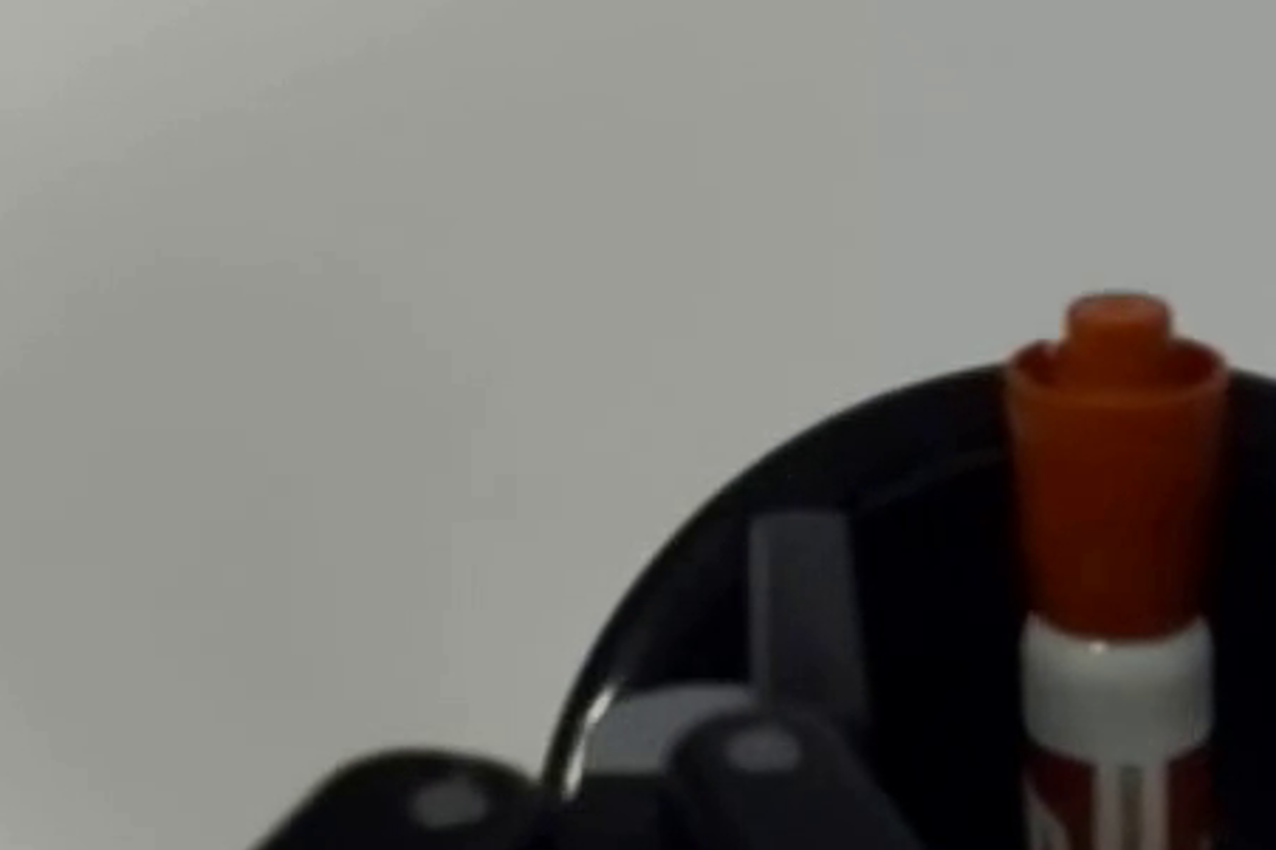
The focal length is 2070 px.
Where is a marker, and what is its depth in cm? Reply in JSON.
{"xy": [1116, 388], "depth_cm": 17.0}
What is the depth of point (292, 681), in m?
0.28
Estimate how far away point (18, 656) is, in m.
0.28
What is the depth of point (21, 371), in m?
0.30
